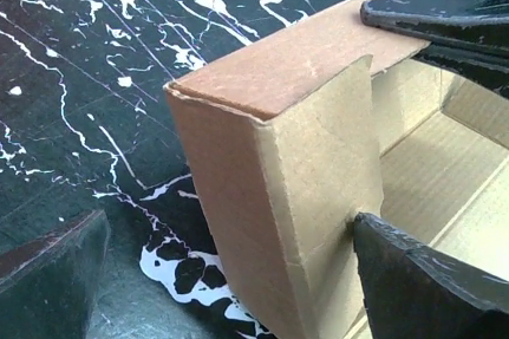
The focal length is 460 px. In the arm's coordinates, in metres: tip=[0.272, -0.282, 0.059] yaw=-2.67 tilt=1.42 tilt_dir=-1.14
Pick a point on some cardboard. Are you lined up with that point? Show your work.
Cardboard: at (314, 126)
Spot straight below the gripper: (227, 225)
Offset right in the picture ≈ 0.011 m
Offset up in the picture ≈ 0.012 m
Picture right, in the arm's axes = (cos(yaw), sin(yaw)) = (cos(-2.67), sin(-2.67)) = (-0.891, -0.454)
Picture up, in the arm's axes = (-sin(yaw), cos(yaw)) = (0.454, -0.891)
Move = offset right × picture right + offset up × picture up = 0.011 × (-0.891, -0.454) + 0.012 × (0.454, -0.891) = (-0.004, -0.016) m
Goal = tip + move = (0.272, -0.282) + (-0.004, -0.016) = (0.268, -0.298) m
Distance to move = √((-0.004)² + (-0.016)²) = 0.016 m
Lined up (within 0.02 m)? 0.016 < 0.02, so yes
